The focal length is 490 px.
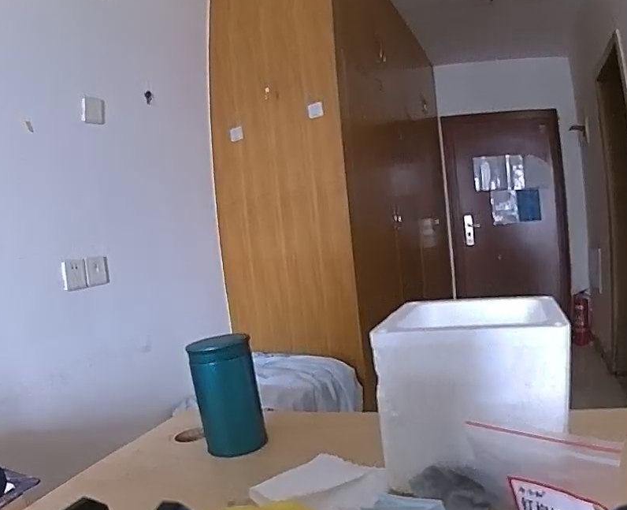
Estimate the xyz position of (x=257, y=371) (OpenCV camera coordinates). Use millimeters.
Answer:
(-227, 455, 1881)

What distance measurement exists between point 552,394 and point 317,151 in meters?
1.626

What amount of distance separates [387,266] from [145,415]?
1276 millimetres

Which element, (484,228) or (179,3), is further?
(484,228)

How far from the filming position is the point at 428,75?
3762mm

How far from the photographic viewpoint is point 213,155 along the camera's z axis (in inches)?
81.50

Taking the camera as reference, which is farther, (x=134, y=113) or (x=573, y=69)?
(x=573, y=69)

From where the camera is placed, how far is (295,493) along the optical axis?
0.425 m

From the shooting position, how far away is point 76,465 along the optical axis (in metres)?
1.222

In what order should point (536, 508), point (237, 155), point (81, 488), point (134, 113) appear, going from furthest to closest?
point (237, 155)
point (134, 113)
point (81, 488)
point (536, 508)

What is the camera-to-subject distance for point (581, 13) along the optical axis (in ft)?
8.919

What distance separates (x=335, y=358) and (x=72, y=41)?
156.6 cm

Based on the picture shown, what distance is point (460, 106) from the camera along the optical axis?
402.7cm

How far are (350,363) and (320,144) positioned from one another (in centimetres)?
87.5

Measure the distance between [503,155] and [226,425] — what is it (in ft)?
12.790

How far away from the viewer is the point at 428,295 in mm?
3084

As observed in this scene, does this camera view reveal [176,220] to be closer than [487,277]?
Yes

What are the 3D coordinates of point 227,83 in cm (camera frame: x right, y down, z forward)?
(-39.7, -76.5, 203.0)

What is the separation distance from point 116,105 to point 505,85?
3.409 meters

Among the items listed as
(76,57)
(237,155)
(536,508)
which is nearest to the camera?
(536,508)

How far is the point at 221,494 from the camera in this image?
47.1cm

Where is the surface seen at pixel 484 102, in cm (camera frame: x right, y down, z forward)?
(141.9, -140.2, 394.6)

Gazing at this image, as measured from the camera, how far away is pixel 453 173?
4.087 meters
